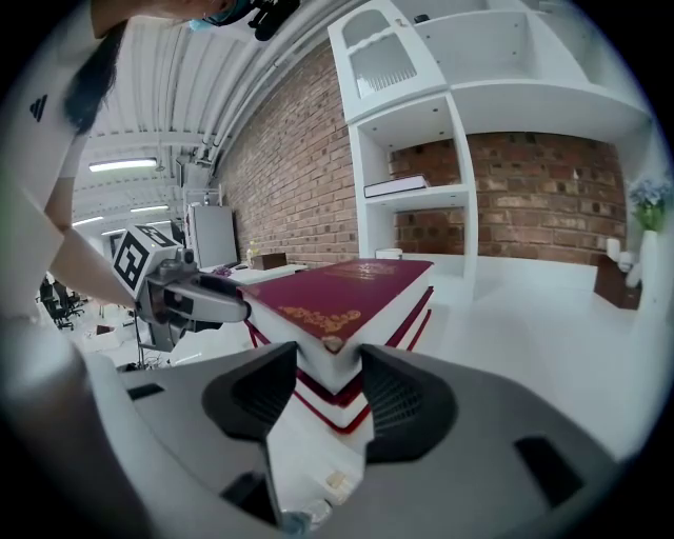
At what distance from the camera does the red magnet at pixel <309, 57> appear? I can't answer that: there isn't a red magnet in the photo.
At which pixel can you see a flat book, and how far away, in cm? <396, 187>, 34.6 centimetres
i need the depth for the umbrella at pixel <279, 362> I can't see the umbrella here.
